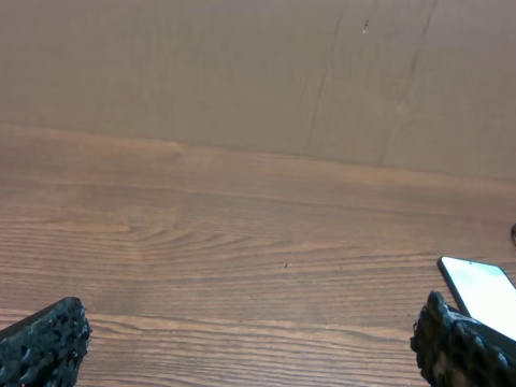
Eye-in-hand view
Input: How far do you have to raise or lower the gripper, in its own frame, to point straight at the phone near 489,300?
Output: 18.7 cm down
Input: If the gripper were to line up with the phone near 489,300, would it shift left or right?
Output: right
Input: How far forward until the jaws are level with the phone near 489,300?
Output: 20.6 cm
